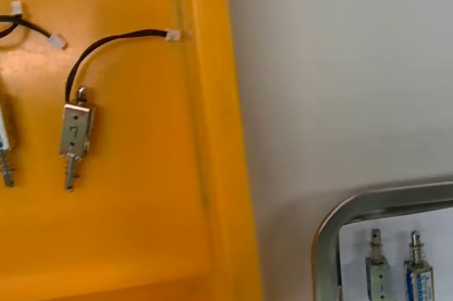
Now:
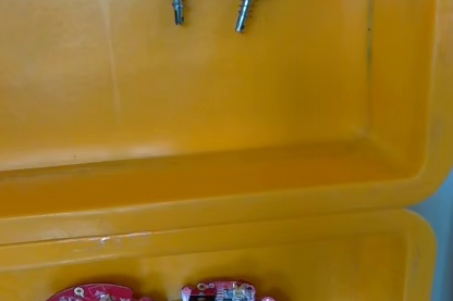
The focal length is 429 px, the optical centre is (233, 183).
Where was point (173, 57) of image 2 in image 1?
[10, 214]
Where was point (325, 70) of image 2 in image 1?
[162, 215]
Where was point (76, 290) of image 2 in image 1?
out of view
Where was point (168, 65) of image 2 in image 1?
[6, 222]
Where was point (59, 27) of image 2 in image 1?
out of view
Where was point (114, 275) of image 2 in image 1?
out of view
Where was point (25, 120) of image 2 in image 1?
out of view
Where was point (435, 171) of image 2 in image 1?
out of view
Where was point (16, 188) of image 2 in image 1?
out of view
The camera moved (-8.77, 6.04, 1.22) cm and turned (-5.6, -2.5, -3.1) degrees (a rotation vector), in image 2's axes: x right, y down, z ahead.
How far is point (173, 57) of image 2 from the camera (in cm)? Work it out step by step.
In image 1: (10, 214)
Lens distortion: small
Without the rotation = (10, 214) rotated by (5.6, 2.5, 3.1) degrees = (33, 160)
Parallax in x = 33 - 173 = -140 px
Pixels from centre = 33 - 233 = -200 px
Depth = (focal length * move right - pixels from centre * move ahead) / parallax = (429 * (-8.77) - (-200) * 1.22) / (-140) = (-3762.33 - (-244)) / (-140) = -3518.33 / (-140) = 25.1 cm
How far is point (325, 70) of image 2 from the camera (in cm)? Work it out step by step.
In image 1: (162, 215)
Lens distortion: small
Without the rotation = (162, 215) rotated by (5.6, 2.5, 3.1) degrees = (181, 170)
Parallax in x = 181 - 325 = -144 px
Pixels from centre = 181 - 233 = -52 px
Depth = (focal length * move right - pixels from centre * move ahead) / parallax = (429 * (-8.77) - (-52) * 1.22) / (-144) = (-3762.33 - (-63.44)) / (-144) = -3698.89 / (-144) = 25.7 cm
